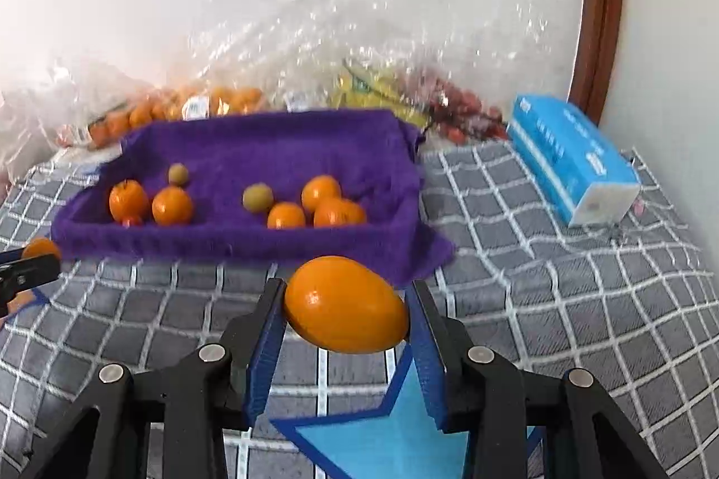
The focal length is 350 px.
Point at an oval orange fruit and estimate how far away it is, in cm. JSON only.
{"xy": [341, 306], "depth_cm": 9.9}
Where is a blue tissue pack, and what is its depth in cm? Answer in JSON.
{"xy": [578, 167], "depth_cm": 25.7}
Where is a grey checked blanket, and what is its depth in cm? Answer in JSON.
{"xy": [627, 304], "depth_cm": 19.6}
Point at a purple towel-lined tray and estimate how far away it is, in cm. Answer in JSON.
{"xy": [366, 150], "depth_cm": 38.0}
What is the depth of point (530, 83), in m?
0.518
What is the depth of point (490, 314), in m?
0.207
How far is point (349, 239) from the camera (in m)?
0.245
